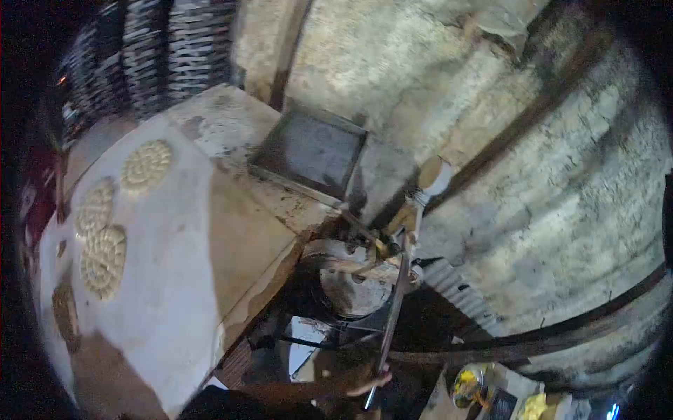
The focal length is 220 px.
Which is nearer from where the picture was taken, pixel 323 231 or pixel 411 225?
pixel 411 225

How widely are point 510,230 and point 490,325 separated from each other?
856 mm

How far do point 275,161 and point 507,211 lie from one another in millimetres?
1166

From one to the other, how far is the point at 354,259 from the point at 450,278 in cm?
101.2

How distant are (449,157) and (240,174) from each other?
939mm

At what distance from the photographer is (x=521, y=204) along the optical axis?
0.850 m

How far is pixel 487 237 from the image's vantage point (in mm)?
1087

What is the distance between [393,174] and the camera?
1305 millimetres

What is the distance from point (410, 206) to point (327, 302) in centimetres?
45.0

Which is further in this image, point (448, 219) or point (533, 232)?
point (448, 219)

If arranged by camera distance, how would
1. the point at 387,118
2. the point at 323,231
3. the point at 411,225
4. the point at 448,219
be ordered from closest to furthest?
1. the point at 411,225
2. the point at 323,231
3. the point at 387,118
4. the point at 448,219

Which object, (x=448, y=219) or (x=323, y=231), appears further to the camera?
(x=448, y=219)

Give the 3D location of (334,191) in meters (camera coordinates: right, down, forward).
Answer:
(-0.061, -0.117, 0.828)

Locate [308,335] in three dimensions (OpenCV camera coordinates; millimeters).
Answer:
(-296, 810, 1359)

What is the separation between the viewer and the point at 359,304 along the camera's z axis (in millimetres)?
746

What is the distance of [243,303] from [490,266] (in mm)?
1365

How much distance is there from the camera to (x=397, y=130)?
1081 mm

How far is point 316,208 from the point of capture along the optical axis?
2.593 feet

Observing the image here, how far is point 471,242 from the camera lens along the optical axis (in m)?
1.172

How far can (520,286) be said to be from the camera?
3.434 feet

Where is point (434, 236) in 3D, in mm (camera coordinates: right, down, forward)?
(537, 95, 1299)

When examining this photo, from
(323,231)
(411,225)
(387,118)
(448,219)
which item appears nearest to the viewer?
(411,225)

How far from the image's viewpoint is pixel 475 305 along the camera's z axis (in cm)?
130.9
